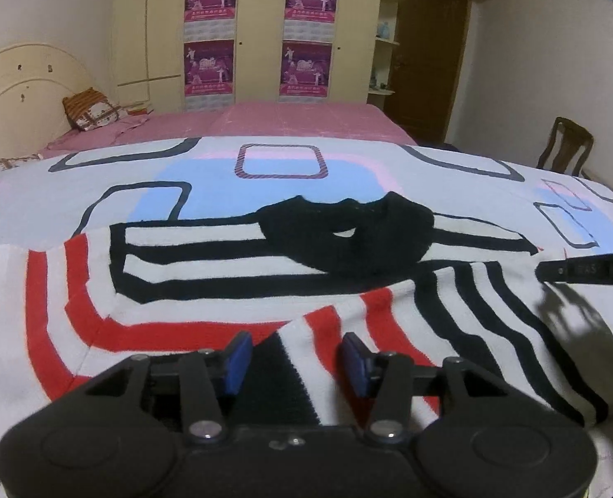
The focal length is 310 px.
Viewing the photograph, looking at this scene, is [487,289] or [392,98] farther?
[392,98]

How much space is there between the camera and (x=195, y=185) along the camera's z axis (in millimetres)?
298

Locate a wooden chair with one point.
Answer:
(569, 149)

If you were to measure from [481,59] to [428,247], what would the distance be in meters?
3.35

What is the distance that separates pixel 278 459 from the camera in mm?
48

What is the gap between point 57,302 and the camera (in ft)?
0.49

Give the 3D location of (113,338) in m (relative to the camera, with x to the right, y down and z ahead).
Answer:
(-0.108, 0.048, 0.141)

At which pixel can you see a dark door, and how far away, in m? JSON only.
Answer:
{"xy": [428, 58], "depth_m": 2.487}

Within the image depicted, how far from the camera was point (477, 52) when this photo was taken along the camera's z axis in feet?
7.72

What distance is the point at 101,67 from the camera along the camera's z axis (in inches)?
59.69

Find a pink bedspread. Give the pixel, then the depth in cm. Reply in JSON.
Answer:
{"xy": [263, 120], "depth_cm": 135.9}

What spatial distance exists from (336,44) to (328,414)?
2520 millimetres

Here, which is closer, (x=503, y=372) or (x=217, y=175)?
(x=503, y=372)

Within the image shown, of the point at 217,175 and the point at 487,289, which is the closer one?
the point at 487,289

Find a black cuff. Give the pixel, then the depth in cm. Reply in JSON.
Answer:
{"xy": [272, 380], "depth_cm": 13.0}

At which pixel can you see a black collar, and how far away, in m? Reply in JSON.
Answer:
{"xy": [358, 236], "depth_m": 0.237}

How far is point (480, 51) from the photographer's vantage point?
2301mm

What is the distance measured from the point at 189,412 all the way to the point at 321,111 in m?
1.74

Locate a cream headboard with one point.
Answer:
(20, 87)

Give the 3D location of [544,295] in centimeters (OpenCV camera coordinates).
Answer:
(19.8, 3.4, 19.6)

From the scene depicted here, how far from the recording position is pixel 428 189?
1.105 feet

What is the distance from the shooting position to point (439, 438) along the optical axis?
5.1cm

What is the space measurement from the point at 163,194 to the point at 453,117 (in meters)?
3.49
